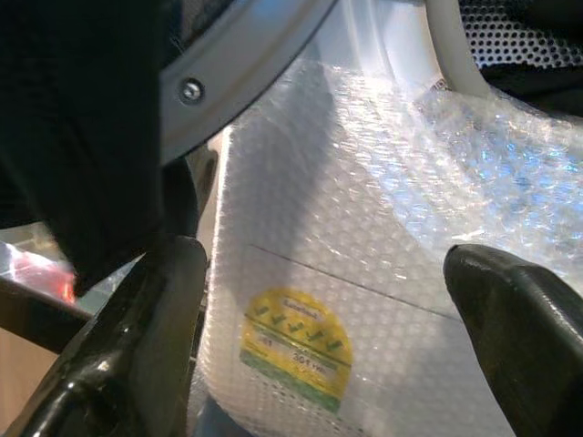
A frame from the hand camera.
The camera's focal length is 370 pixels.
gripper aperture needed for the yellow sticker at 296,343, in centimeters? About 8.2 cm.
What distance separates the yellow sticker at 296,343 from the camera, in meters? 0.248 m from the camera.
